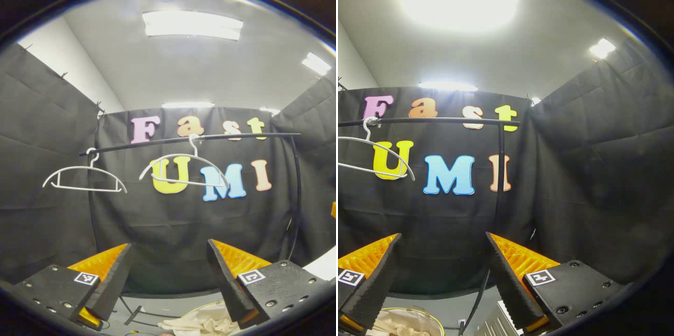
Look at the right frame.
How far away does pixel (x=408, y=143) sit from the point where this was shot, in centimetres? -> Roughly 96.0 centimetres.
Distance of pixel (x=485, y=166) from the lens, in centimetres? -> Roughly 113.7 centimetres.
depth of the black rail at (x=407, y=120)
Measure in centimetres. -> Roughly 39.4 centimetres.
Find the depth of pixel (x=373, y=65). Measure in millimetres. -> Roughly 1610 millimetres.
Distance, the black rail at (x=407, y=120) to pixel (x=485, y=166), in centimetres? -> Roughly 76.9 centimetres.
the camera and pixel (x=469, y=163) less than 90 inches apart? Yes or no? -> Yes.
